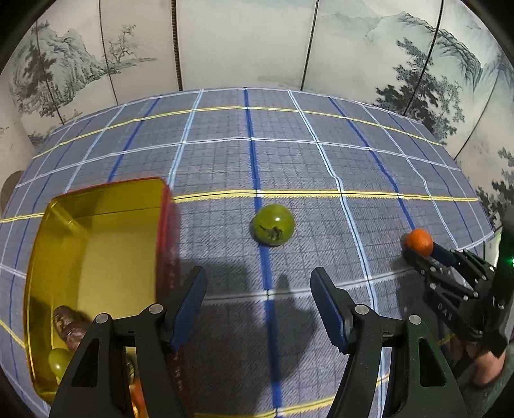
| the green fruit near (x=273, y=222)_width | 37 mm |
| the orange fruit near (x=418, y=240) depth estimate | 168 mm |
